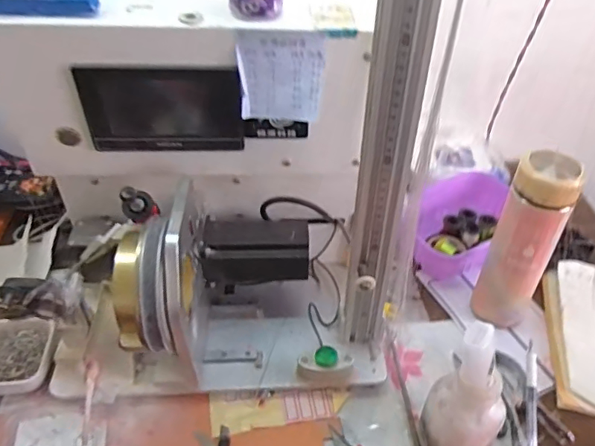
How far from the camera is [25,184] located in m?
0.72

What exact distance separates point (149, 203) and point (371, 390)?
30.4cm

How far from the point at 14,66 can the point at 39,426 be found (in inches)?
13.41

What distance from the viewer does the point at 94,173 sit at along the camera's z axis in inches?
22.65

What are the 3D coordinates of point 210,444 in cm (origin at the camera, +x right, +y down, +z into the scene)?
(-8.4, 21.7, 52.0)

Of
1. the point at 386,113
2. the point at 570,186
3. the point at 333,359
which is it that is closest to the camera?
the point at 386,113

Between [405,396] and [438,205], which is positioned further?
[438,205]

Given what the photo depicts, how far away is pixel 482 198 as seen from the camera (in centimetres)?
79.4

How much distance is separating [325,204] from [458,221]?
18.9 centimetres

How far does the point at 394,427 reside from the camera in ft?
1.77

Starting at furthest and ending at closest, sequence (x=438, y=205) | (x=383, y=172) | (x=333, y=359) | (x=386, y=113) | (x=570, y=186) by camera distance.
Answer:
1. (x=438, y=205)
2. (x=333, y=359)
3. (x=570, y=186)
4. (x=383, y=172)
5. (x=386, y=113)

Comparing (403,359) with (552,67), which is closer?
(403,359)

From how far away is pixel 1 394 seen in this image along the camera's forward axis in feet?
1.83

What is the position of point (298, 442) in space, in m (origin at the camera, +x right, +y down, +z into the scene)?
(0.002, 0.219, 0.526)

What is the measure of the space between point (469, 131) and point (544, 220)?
0.35 meters

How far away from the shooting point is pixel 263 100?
0.47 metres

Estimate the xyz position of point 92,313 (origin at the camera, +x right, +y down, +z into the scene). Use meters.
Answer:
(-0.216, 0.096, 0.576)

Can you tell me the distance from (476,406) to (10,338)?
0.48m

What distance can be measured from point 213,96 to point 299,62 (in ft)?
0.41

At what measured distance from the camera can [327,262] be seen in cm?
67.5

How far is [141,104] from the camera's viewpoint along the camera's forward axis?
0.51 metres

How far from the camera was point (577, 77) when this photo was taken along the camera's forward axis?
2.664 feet
